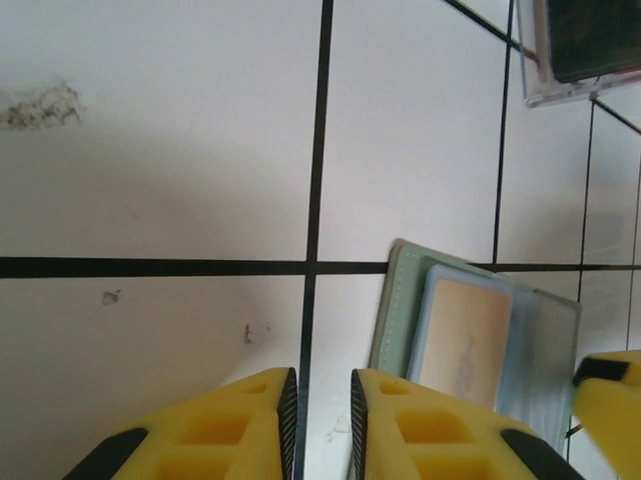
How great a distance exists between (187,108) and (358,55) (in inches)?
2.29

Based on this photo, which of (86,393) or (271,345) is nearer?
(86,393)

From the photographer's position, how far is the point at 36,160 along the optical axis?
7.4cm

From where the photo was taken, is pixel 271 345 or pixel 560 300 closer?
pixel 271 345

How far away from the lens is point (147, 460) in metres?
0.06

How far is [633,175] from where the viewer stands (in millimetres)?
284

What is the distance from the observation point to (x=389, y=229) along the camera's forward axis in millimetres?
132

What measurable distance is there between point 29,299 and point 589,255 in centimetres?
27.7

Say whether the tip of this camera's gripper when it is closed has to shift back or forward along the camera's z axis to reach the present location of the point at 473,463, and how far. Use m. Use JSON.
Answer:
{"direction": "back", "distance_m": 0.036}

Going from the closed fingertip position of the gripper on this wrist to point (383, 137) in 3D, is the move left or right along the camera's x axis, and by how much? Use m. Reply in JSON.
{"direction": "right", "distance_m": 0.019}

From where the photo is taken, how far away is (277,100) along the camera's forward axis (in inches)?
4.10

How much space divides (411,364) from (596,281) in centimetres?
18.5

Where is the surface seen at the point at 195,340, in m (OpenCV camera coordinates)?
(-0.029, 0.023, 0.094)

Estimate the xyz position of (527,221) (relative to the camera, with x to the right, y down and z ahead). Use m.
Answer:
(0.101, -0.010, 0.190)

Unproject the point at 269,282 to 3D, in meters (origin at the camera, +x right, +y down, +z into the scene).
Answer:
(-0.013, 0.011, 0.106)

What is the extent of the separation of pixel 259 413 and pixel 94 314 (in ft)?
0.13

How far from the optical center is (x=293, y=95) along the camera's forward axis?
0.351ft

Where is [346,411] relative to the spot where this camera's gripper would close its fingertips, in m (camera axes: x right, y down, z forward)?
(0.007, 0.019, 0.031)

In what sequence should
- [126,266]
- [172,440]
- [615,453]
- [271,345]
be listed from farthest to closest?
1. [615,453]
2. [271,345]
3. [126,266]
4. [172,440]

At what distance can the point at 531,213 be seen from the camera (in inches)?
7.59

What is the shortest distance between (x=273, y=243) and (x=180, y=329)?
0.03 m

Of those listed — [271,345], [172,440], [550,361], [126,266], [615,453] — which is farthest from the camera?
[550,361]

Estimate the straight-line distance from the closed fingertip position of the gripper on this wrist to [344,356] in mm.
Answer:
30

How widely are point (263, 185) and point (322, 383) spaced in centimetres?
6.1

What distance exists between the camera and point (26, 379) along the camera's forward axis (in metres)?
0.07

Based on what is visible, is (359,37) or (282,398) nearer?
(282,398)

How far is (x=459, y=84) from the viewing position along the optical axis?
152 mm
